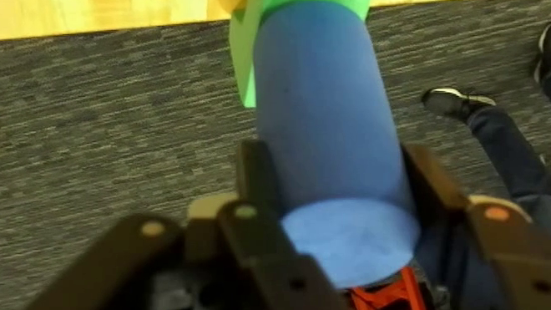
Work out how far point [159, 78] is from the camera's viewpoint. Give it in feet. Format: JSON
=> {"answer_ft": 6.9}
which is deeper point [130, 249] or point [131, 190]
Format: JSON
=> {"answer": "point [131, 190]"}
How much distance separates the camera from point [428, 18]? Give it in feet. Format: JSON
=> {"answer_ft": 6.9}
